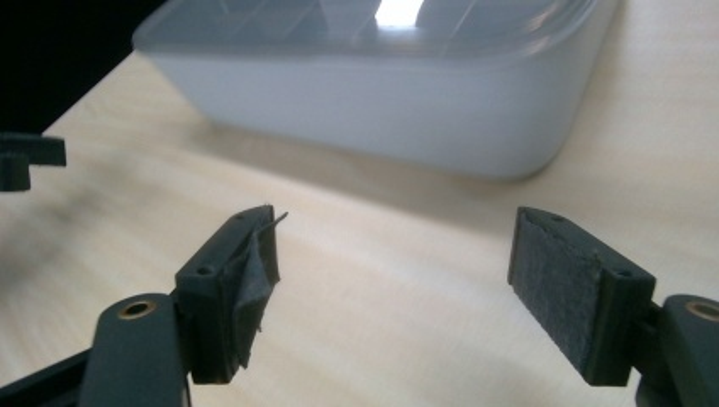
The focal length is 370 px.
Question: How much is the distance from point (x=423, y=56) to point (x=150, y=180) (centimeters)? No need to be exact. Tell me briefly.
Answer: Taking depth into account, point (x=423, y=56) and point (x=150, y=180) are 27 centimeters apart.

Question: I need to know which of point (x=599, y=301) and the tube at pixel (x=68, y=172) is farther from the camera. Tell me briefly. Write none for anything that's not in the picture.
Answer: none

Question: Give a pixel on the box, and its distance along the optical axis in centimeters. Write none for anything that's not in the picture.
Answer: (x=382, y=94), 18 centimeters

